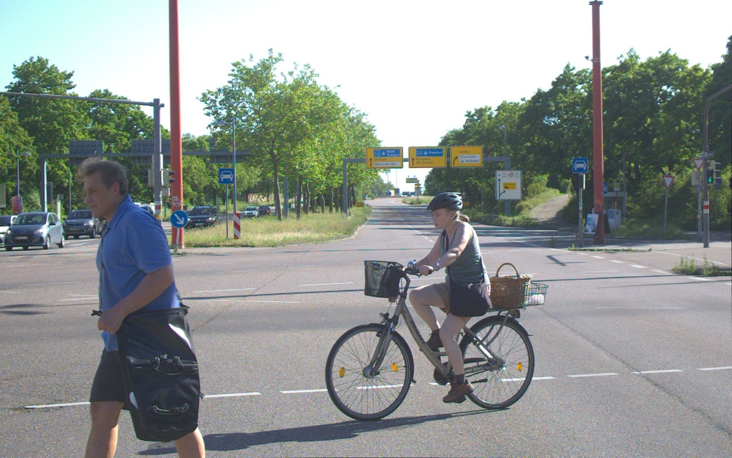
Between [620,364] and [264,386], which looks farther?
[620,364]

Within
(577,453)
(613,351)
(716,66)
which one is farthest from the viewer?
(716,66)

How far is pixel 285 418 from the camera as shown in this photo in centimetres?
982

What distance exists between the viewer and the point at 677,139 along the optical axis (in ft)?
241

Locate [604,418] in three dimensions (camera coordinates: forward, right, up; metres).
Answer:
(9.88, 1.82, -1.46)

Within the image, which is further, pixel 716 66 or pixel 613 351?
pixel 716 66

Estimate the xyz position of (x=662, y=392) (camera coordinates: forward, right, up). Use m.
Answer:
(11.29, 2.58, -1.45)

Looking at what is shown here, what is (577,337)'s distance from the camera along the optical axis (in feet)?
51.4

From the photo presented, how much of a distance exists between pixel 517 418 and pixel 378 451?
1731 mm

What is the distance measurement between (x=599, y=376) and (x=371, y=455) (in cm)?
453

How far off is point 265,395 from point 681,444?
3608 mm

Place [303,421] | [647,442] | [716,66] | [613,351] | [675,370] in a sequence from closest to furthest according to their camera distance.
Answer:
[647,442], [303,421], [675,370], [613,351], [716,66]

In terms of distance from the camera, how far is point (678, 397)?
11.1 meters

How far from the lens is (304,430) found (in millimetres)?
9271

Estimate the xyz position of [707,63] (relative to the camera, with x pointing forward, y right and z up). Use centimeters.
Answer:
(7285, 1918, 891)

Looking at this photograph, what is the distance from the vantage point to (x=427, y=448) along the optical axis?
8609mm

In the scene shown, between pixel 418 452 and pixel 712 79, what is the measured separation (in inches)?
2663

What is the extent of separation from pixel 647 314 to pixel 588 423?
9.47 metres

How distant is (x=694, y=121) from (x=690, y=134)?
2897mm

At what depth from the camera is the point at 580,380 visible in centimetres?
1197

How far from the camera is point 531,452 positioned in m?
8.42

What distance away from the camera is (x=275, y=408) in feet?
33.6

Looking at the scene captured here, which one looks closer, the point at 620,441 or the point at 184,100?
the point at 620,441
